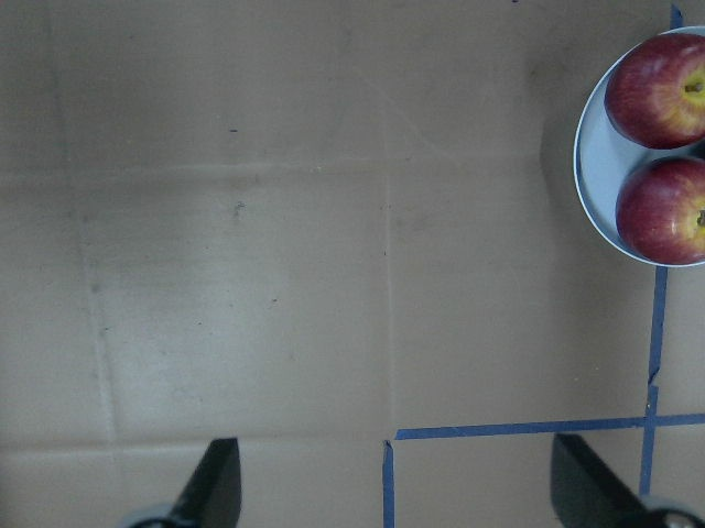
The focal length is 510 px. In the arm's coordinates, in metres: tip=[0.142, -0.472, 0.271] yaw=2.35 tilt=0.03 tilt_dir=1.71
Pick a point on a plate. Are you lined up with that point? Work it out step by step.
Plate: at (606, 156)
Going straight down, the gripper lands at: (364, 296)
Error right in the picture ≈ 0.192 m
Error up in the picture ≈ 0.109 m
Picture right, in the arm's axes = (cos(yaw), sin(yaw)) = (cos(2.35), sin(2.35)) = (-0.703, 0.711)
Picture up, in the arm's axes = (-sin(yaw), cos(yaw)) = (-0.711, -0.703)
Move = error right * picture right + error up * picture up = 0.192 * (-0.703, 0.711) + 0.109 * (-0.711, -0.703) = (-0.212, 0.060) m
Goal = tip + move = (0.142, -0.472) + (-0.212, 0.060) = (-0.070, -0.412) m
Length of the move = sqrt((-0.212)^2 + 0.060^2) = 0.220 m
Lined up (within 0.02 m)? 0.220 >= 0.02, so no
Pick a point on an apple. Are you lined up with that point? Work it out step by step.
Apple: at (654, 92)
Going straight down, the gripper lands at: (364, 296)
Error right in the picture ≈ 0.192 m
Error up in the picture ≈ 0.145 m
Picture right, in the arm's axes = (cos(yaw), sin(yaw)) = (cos(2.35), sin(2.35)) = (-0.703, 0.711)
Picture up, in the arm's axes = (-sin(yaw), cos(yaw)) = (-0.711, -0.703)
Move = error right * picture right + error up * picture up = 0.192 * (-0.703, 0.711) + 0.145 * (-0.711, -0.703) = (-0.238, 0.035) m
Goal = tip + move = (0.142, -0.472) + (-0.238, 0.035) = (-0.096, -0.437) m
Length of the move = sqrt((-0.238)^2 + 0.035^2) = 0.241 m
Lined up (within 0.02 m)? 0.241 >= 0.02, so no
